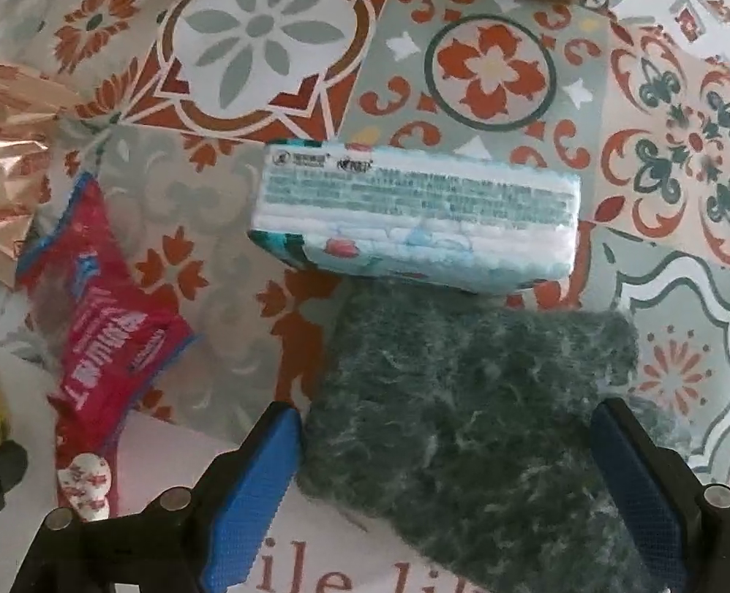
In camera coordinates, the point at (664, 238) has a depth of 14.1 cm.
The estimated distance from the point at (617, 542) to the point at (407, 196) is 11.1 cm.
From the look of it, the point at (404, 308) is 11.8 cm from the camera.
